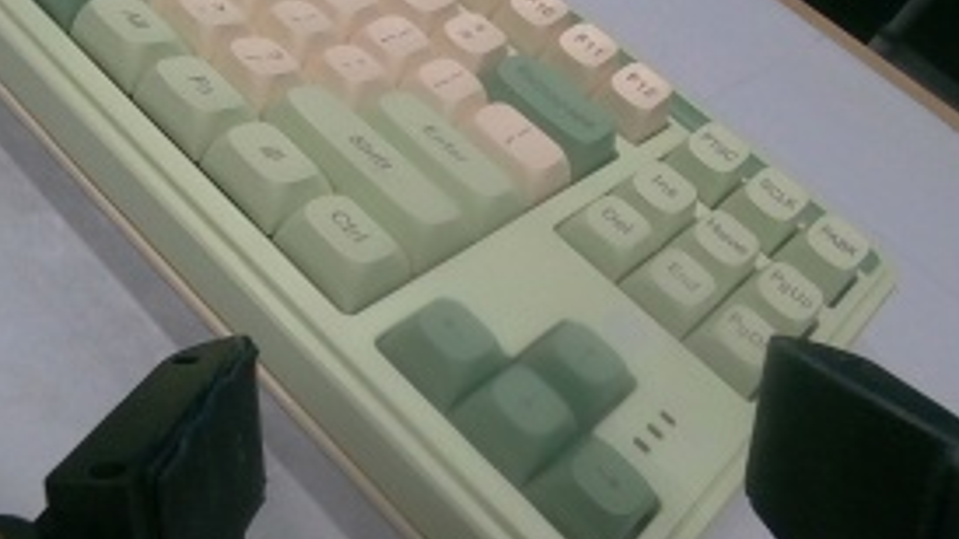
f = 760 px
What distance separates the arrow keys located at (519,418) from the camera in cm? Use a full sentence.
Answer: The depth of the arrow keys located at (519,418) is 13 centimetres.
